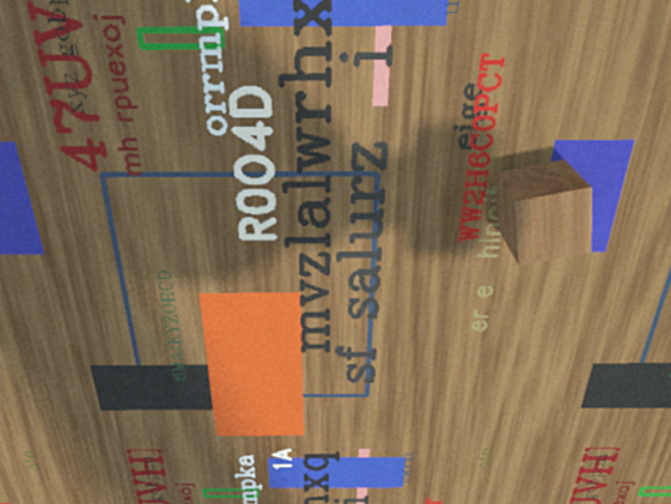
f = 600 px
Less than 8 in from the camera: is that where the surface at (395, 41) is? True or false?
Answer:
True
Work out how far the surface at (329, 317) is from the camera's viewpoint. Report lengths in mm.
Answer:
178 mm
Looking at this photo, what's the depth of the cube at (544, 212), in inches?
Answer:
5.6 in
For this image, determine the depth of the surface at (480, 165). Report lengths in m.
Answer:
0.155 m
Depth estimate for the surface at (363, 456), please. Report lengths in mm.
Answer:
207 mm
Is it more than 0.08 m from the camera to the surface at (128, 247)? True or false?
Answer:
True
